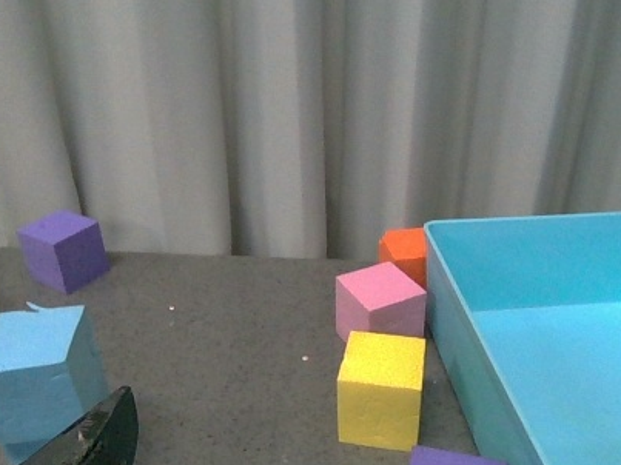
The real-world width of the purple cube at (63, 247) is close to 8.5 cm.
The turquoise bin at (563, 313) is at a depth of 60.4 cm.
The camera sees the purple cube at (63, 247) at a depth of 62.1 cm.
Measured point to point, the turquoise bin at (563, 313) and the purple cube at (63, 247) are 50.4 cm apart.
